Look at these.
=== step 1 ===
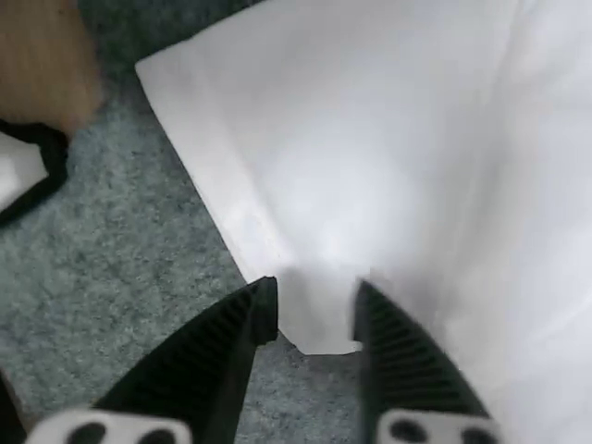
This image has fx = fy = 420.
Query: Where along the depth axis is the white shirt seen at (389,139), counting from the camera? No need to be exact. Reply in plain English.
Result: Relative to the camera, the white shirt seen at (389,139) sits at a depth of 0.13m.
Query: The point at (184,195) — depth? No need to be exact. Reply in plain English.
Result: The camera sees the point at (184,195) at a depth of 0.13m.
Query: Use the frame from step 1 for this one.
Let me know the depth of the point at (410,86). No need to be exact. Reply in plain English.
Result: Looking through the camera, the point at (410,86) is about 0.12m away.
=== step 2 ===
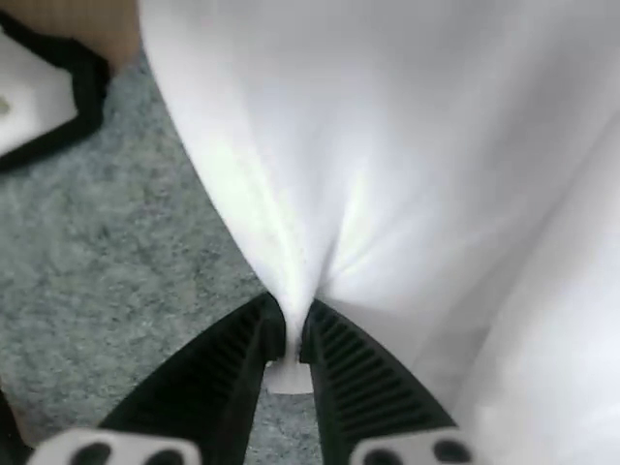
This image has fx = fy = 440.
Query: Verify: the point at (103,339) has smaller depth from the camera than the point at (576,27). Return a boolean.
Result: false
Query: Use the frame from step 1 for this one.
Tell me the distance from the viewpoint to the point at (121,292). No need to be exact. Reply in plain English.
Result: The estimated depth of the point at (121,292) from the camera is 0.14m.
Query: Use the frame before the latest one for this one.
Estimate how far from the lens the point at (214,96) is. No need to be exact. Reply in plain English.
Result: In camera coordinates, the point at (214,96) has a depth of 0.12m.
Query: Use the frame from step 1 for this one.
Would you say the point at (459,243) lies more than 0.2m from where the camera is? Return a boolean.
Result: false
